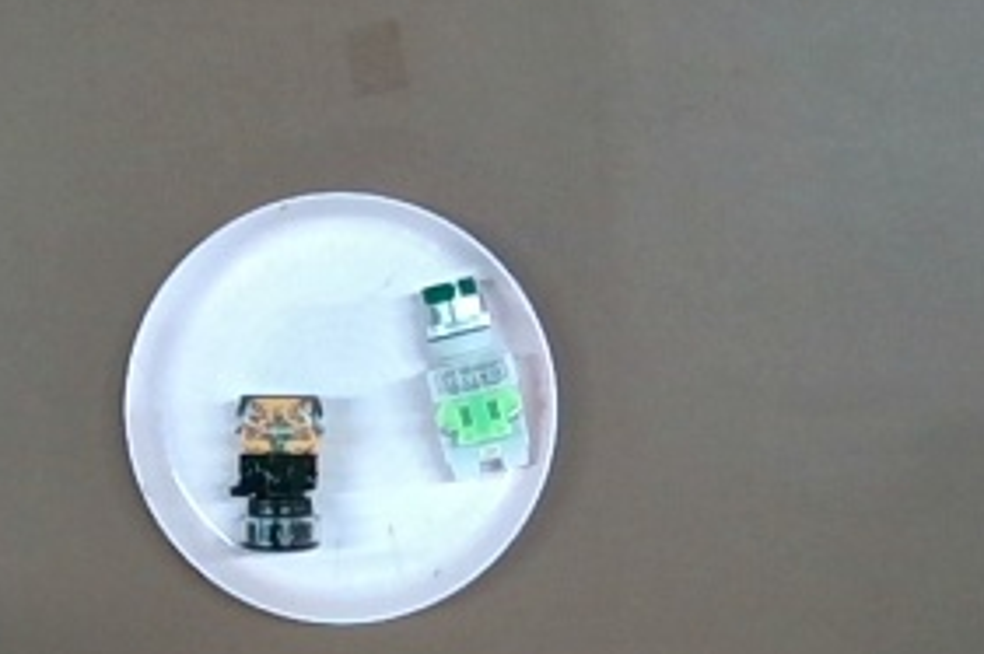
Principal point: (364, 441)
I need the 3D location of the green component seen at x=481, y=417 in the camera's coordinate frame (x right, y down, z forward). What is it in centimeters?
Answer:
(4.9, -1.0, 56.6)
